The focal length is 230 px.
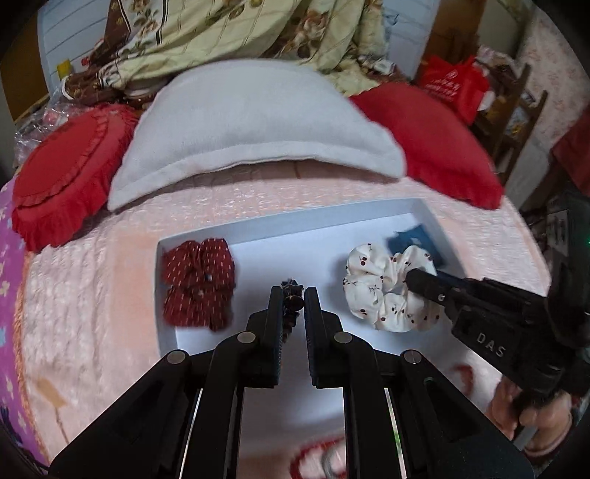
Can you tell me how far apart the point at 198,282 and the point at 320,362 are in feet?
0.490

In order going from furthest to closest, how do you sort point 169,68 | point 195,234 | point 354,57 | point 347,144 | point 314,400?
point 354,57, point 169,68, point 347,144, point 195,234, point 314,400

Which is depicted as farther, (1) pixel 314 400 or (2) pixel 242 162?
(2) pixel 242 162

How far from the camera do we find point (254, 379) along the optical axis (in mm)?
66

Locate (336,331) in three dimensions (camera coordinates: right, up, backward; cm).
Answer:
(1.8, -3.6, -8.6)

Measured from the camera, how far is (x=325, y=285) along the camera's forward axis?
22.9 centimetres

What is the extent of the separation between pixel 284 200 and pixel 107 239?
0.239 m

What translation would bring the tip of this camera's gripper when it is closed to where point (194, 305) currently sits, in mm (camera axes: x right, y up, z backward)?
(-85, -21, -49)

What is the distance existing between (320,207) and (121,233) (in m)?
0.244

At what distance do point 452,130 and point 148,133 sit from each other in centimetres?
53.0

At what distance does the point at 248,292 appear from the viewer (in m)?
0.215

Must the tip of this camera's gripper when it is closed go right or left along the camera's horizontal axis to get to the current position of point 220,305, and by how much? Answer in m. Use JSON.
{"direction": "left", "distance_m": 0.062}

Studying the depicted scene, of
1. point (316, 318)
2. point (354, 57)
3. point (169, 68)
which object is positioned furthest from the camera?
point (354, 57)

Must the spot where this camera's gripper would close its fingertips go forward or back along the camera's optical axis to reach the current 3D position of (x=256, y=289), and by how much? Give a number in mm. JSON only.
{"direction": "forward", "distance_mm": 87}

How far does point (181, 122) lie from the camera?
0.758ft

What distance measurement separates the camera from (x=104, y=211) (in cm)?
23.7

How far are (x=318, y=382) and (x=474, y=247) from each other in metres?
0.370

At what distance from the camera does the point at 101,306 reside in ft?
0.590

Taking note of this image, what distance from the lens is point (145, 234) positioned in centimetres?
22.9

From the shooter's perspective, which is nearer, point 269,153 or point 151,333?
point 151,333

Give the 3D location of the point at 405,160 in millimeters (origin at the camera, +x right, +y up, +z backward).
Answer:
(200, 144, -348)

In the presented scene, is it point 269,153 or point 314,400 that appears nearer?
point 314,400

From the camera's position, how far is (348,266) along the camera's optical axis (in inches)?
7.88

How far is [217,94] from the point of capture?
240 millimetres

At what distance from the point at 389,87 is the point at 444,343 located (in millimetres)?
517

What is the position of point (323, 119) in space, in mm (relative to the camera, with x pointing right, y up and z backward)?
(39, 153, -255)

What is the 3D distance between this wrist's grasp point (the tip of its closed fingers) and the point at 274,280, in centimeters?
9.6
